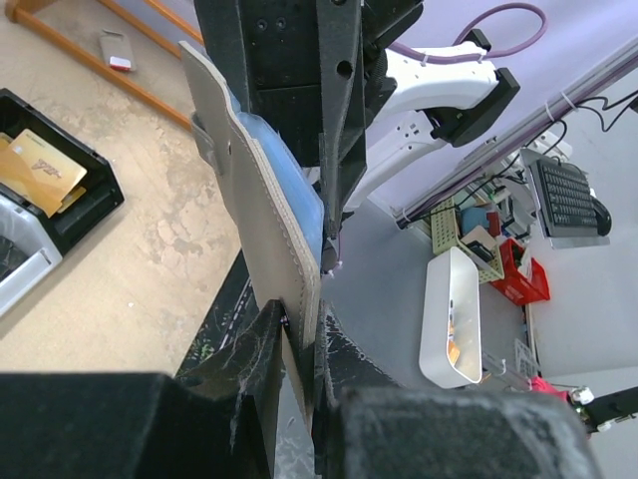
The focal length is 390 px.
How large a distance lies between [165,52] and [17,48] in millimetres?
259

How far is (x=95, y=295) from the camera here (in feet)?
1.618

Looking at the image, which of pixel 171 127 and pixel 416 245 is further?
pixel 416 245

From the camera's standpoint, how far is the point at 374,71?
324 millimetres

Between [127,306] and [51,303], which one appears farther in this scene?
[127,306]

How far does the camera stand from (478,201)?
1205mm

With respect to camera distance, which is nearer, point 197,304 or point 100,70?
point 197,304

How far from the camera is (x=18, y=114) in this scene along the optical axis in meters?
0.481

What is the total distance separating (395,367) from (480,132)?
46.3cm

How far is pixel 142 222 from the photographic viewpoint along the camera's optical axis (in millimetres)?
581

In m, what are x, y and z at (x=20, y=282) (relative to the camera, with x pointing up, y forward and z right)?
(-0.044, 0.418, -0.331)

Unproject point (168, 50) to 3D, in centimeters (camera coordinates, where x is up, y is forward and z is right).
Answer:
(39.3, 78.5, -31.7)

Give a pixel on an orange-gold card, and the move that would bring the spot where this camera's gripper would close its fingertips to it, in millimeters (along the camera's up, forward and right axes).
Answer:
[40,170], offset (118, 341, -354)

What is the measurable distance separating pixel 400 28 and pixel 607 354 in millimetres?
2929

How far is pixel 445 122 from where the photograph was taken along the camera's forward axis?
527mm

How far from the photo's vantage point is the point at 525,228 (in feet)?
4.738

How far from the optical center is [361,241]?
880 millimetres

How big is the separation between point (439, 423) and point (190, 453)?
0.021 m
